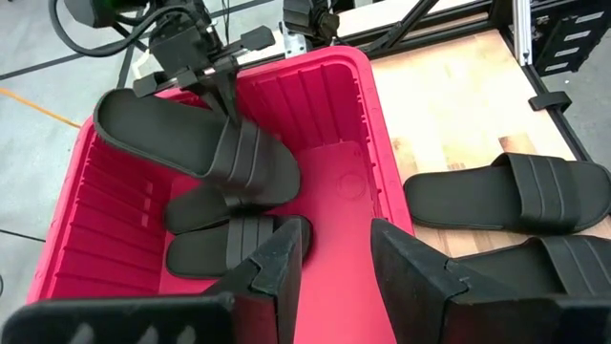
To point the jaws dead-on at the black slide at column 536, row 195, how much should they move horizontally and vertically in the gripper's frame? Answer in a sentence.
To center the black slide at column 536, row 195 on the tool axis, the gripper moves 29.7 cm to the right and 11.0 cm down.
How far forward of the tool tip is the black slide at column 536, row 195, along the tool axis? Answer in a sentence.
The along-axis distance from the fingertips to the black slide at column 536, row 195 works out to 28.4 cm.
